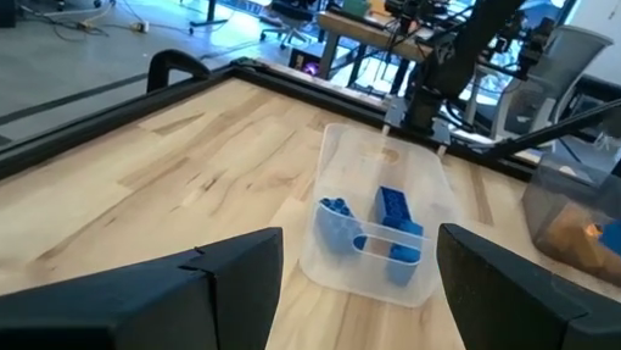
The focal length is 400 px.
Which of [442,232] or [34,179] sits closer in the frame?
[442,232]

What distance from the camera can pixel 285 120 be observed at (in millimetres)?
658

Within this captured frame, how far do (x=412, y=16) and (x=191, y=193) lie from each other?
189.4 centimetres

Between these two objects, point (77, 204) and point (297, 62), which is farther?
point (297, 62)

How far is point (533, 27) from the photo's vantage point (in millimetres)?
1911

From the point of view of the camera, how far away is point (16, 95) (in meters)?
2.13

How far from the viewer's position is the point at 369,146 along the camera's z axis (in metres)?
0.65

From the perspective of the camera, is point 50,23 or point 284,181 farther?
point 50,23

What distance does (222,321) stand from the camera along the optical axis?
0.211ft

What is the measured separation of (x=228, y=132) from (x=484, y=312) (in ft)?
1.69

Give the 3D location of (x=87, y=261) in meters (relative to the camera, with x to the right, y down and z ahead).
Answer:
(-0.174, 0.068, 0.312)

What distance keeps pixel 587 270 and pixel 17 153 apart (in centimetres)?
65.5

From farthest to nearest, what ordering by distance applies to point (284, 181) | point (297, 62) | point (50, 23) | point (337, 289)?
point (50, 23) → point (297, 62) → point (284, 181) → point (337, 289)

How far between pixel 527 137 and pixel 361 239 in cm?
51.9

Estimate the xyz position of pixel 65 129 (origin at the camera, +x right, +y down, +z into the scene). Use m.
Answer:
(-0.265, -0.049, 0.432)

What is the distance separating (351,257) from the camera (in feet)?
1.09

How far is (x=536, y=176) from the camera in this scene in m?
0.62

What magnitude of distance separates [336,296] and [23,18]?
12.434ft

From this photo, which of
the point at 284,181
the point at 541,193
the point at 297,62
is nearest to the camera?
the point at 284,181

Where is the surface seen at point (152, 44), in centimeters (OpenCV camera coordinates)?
(-133.5, -110.6, 337.6)

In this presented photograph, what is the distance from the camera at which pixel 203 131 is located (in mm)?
546

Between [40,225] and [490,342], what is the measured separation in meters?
0.36

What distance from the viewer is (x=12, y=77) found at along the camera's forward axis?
2.29m
